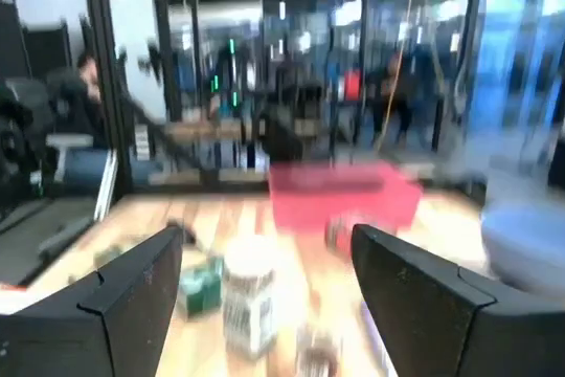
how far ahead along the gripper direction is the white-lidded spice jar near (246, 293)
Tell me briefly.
Approximately 15.4cm.
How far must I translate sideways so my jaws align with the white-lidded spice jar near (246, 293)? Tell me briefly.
Around 0.8cm to the left.
